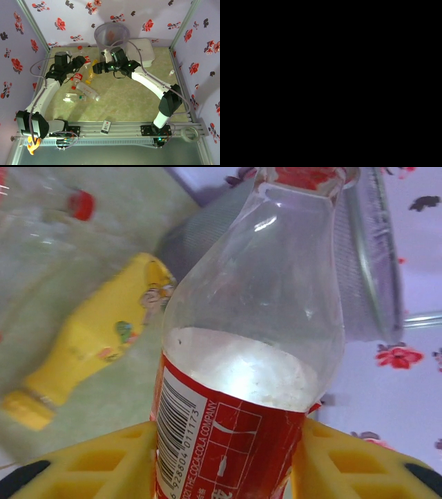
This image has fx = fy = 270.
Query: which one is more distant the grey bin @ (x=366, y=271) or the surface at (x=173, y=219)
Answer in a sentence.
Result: Of the two, the grey bin @ (x=366, y=271) and the surface at (x=173, y=219), the farther is the surface at (x=173, y=219).
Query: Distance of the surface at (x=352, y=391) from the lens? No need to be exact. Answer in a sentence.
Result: The picture puts the surface at (x=352, y=391) at a depth of 0.83 metres.
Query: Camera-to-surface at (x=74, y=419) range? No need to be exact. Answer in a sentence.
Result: Relative to the camera, the surface at (x=74, y=419) sits at a depth of 0.29 metres.
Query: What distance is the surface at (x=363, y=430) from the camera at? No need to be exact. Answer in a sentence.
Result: The surface at (x=363, y=430) has a depth from the camera of 0.77 metres.
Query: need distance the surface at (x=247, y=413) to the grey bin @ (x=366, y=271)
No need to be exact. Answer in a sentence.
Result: distance from the surface at (x=247, y=413) to the grey bin @ (x=366, y=271) is roughly 0.20 metres
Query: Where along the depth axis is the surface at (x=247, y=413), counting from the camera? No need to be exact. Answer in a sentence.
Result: The camera depth at the surface at (x=247, y=413) is 0.07 metres.
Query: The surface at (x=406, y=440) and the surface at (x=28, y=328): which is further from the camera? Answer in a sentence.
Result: Between the surface at (x=406, y=440) and the surface at (x=28, y=328), the one lying at greater depth is the surface at (x=406, y=440).
